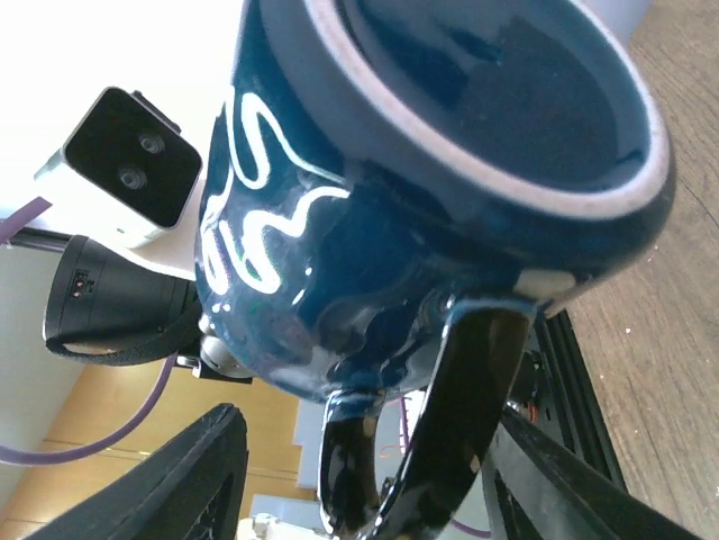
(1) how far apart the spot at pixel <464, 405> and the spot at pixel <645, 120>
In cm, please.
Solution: 5.8 cm
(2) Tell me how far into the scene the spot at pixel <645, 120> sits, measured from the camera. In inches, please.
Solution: 3.0 in
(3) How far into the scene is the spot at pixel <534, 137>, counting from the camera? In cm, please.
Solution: 6.8 cm
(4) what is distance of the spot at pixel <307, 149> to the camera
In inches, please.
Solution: 2.4 in
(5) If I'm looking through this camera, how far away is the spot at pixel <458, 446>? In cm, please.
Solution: 7.2 cm
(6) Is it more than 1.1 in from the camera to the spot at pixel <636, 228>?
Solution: yes
